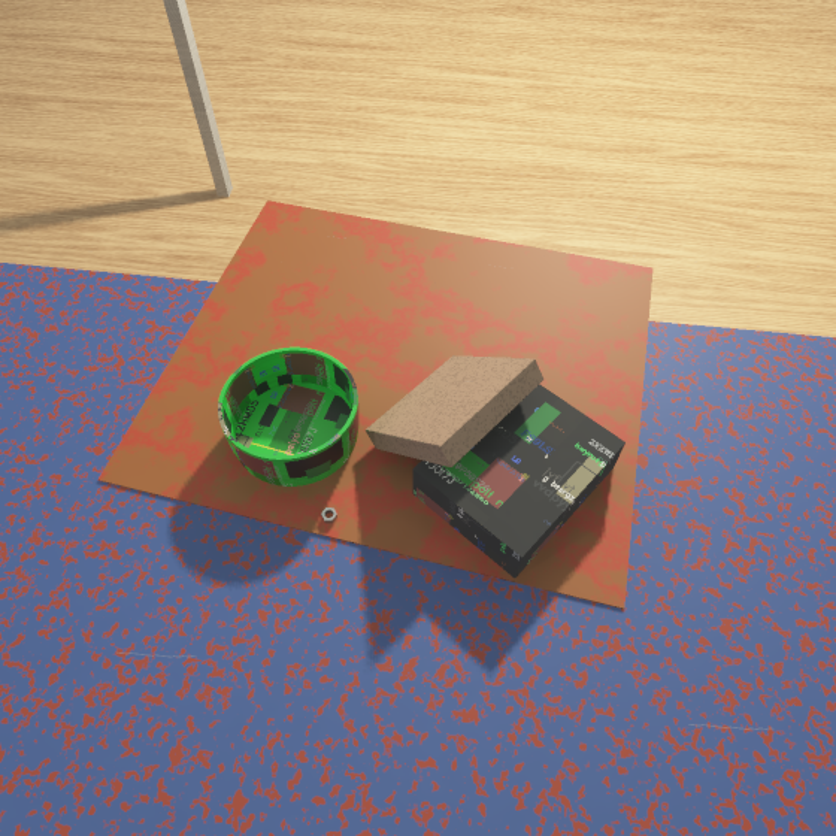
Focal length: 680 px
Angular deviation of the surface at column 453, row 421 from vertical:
54 degrees
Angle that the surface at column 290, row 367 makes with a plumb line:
3 degrees
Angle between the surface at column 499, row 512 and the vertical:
90 degrees
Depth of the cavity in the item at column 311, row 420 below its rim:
37 millimeters
